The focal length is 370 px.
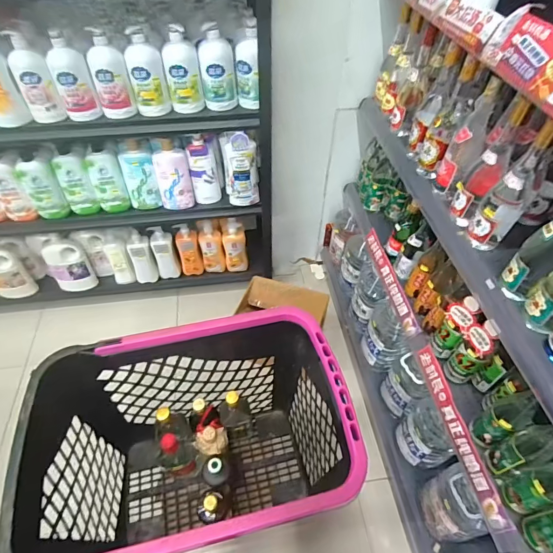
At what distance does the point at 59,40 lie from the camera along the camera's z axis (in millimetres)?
930

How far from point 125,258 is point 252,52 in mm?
907

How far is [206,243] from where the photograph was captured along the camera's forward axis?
4.989 ft

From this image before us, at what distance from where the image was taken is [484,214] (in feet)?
2.376

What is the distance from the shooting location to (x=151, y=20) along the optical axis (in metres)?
1.083

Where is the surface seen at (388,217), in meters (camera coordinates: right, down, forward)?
(0.400, -0.212, 1.323)

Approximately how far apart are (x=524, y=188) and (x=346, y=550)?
1.132 meters

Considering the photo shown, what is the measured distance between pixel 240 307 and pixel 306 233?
509 mm

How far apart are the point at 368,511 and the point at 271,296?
850 mm

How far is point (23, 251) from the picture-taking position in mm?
1474

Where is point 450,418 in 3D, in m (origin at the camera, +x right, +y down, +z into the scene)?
(0.421, 0.344, 0.898)

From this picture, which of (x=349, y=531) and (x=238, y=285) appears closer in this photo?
(x=349, y=531)

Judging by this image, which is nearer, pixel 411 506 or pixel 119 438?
pixel 119 438

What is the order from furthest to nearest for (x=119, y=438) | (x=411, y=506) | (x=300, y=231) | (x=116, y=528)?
(x=300, y=231), (x=411, y=506), (x=119, y=438), (x=116, y=528)

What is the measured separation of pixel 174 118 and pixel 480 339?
1.024 m

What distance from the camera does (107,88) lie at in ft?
3.244

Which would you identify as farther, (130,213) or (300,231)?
(300,231)

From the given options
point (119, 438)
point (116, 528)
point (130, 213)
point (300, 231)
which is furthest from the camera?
point (300, 231)

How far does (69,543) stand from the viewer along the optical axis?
675mm

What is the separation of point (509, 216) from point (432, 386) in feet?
1.493

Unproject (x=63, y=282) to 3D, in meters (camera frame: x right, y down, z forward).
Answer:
(-0.893, 0.024, 1.556)

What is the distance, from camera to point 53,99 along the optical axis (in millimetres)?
1002

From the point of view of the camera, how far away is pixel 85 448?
2.651 ft
